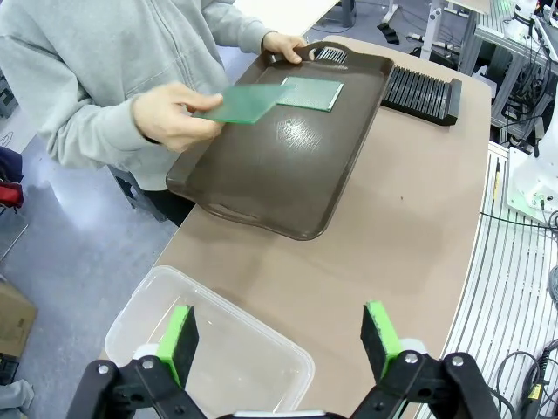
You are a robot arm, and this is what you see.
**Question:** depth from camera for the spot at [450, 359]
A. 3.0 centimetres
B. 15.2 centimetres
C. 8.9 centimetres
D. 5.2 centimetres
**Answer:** C.

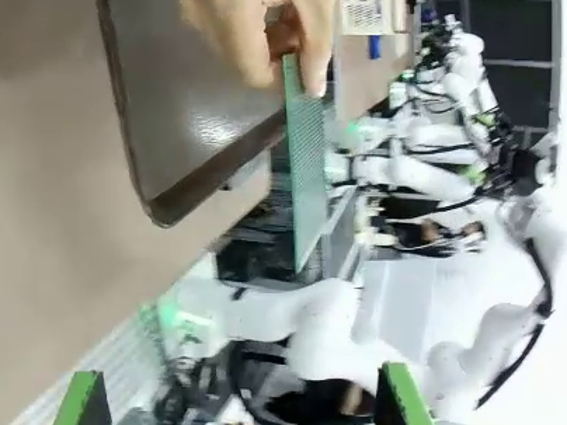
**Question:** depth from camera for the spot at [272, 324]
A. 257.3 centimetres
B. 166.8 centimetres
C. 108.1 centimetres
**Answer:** C.

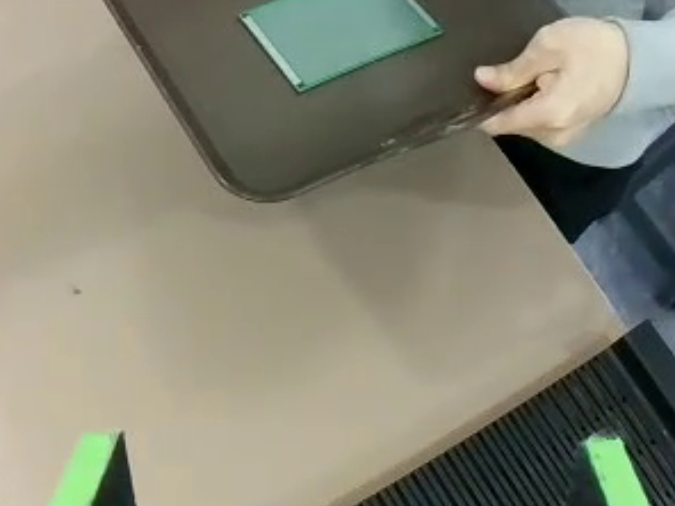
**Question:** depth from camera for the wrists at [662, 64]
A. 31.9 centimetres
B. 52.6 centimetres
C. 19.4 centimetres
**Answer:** B.

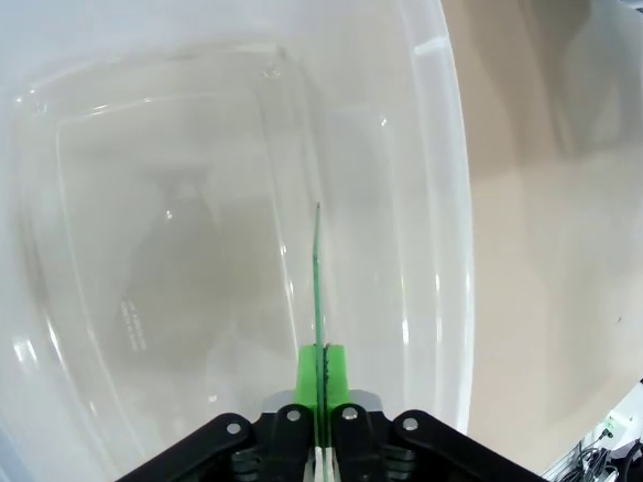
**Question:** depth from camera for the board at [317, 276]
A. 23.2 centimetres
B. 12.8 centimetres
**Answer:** A.

